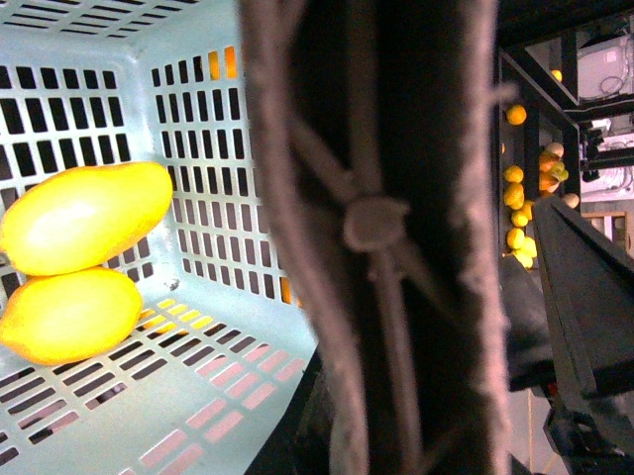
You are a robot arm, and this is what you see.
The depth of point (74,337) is 0.245 m.
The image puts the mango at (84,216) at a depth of 0.234 m.
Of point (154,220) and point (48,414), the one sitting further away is point (154,220).
